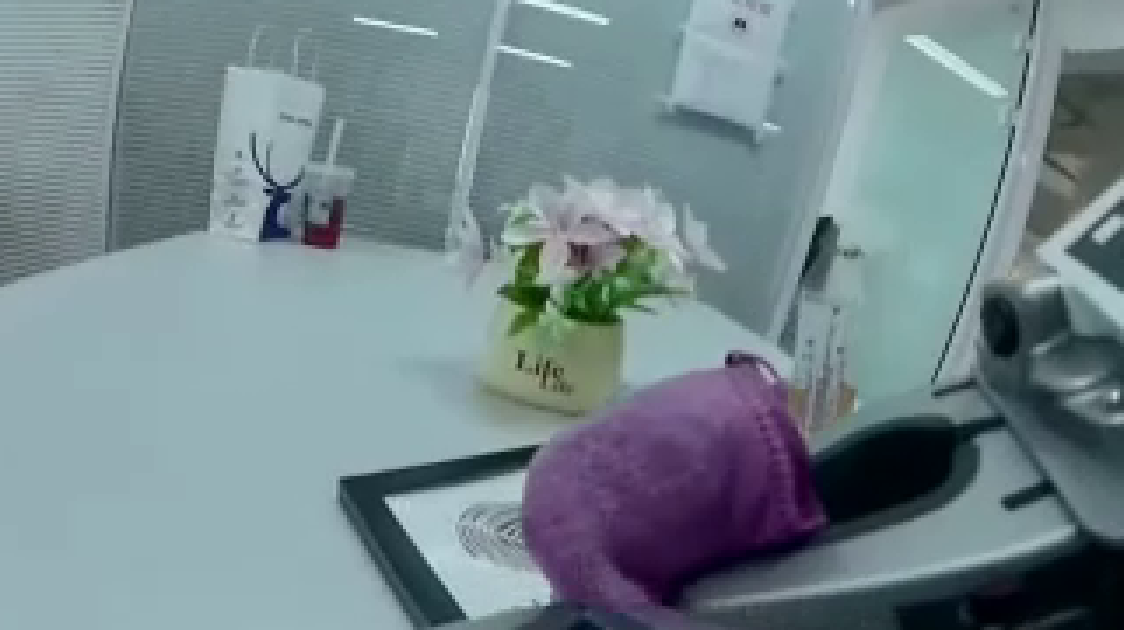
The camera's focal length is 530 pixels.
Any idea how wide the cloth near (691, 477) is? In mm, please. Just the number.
51

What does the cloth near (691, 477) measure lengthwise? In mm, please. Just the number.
77

